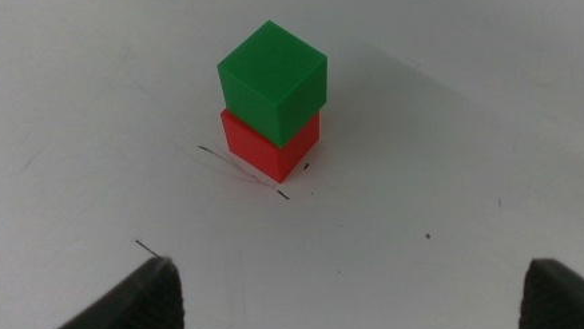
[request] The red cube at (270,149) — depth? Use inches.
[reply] 16.3 in
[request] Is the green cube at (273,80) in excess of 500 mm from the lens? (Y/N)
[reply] N
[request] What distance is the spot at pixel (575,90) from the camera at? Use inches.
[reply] 18.9 in
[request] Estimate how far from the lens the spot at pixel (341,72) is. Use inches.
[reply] 19.8 in
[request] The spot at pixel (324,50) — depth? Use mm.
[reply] 517 mm
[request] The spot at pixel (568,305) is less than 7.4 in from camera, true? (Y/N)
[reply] Y
